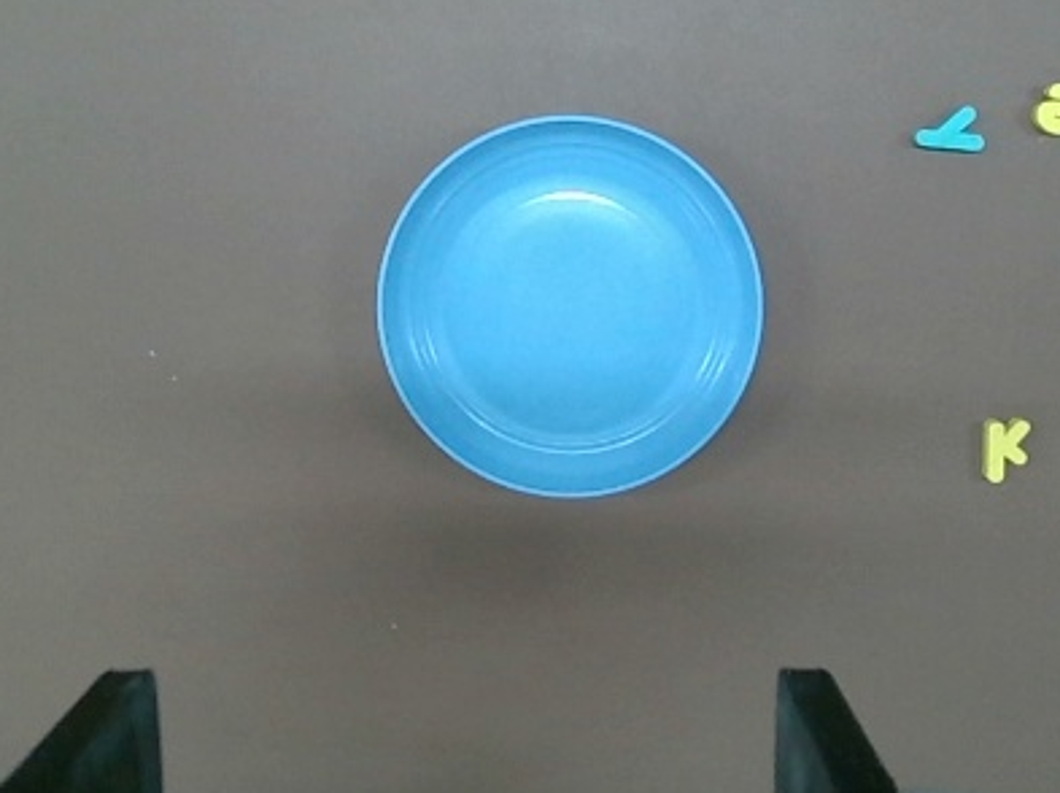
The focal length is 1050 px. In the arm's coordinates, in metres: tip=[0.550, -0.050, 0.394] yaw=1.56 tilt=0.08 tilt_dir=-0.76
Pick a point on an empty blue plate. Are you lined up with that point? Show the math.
Empty blue plate: at (573, 306)
Going straight down, the gripper lands at: (560, 304)
Offset right in the image ≈ 0.006 m
Offset up in the image ≈ -0.001 m
Image right, in the arm's axes = (cos(yaw), sin(yaw)) = (cos(1.56), sin(1.56)) = (0.011, 1.000)
Image up, in the arm's axes = (-sin(yaw), cos(yaw)) = (-1.000, 0.011)
Move = offset right · image right + offset up · image up = 0.006 · (0.011, 1.000) + (-0.001) · (-1.000, 0.011) = (0.001, 0.006) m
Target = tip + move = (0.550, -0.050) + (0.001, 0.006) = (0.551, -0.044) m
Length of the move = √(0.001² + 0.006²) = 0.006 m
Lined up (within 0.02 m)? 0.006 < 0.02, so yes
